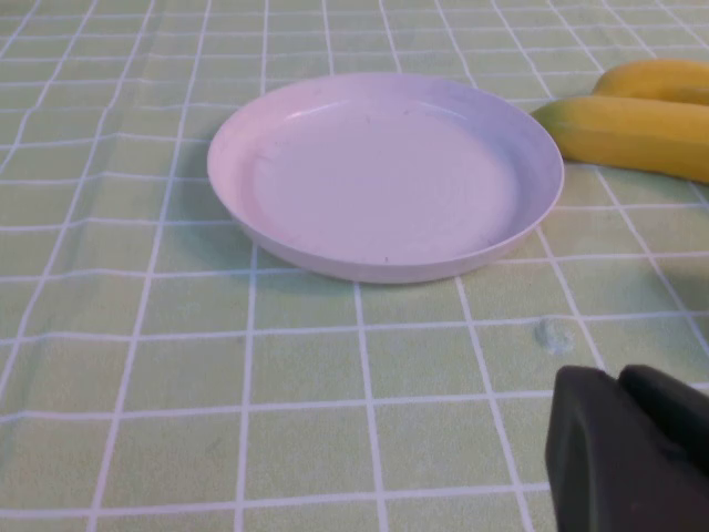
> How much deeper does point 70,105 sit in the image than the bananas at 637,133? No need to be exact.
Point 70,105 is more remote from the camera than the bananas at 637,133 by 78 mm.
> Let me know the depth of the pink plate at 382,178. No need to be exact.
The pink plate at 382,178 has a depth from the camera of 391 mm.
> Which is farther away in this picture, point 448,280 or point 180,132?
Depth comparison of point 448,280 and point 180,132: the farther is point 180,132.
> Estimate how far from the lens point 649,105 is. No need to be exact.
In camera coordinates, point 649,105 has a depth of 389 mm.
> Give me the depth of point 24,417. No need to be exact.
From the viewpoint of this photo, point 24,417 is 267 mm away.
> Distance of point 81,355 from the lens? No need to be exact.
The camera is separated from point 81,355 by 293 mm.
